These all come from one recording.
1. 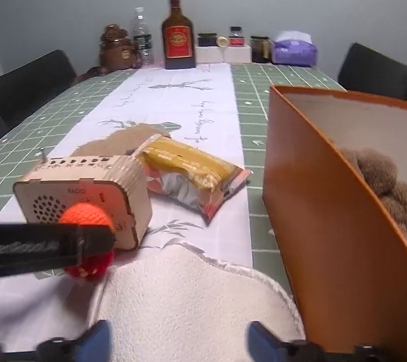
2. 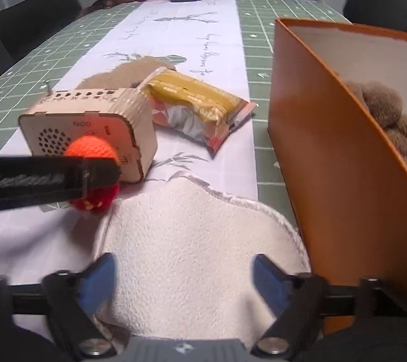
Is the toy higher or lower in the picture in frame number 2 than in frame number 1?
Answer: higher
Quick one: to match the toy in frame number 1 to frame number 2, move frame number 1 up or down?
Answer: up
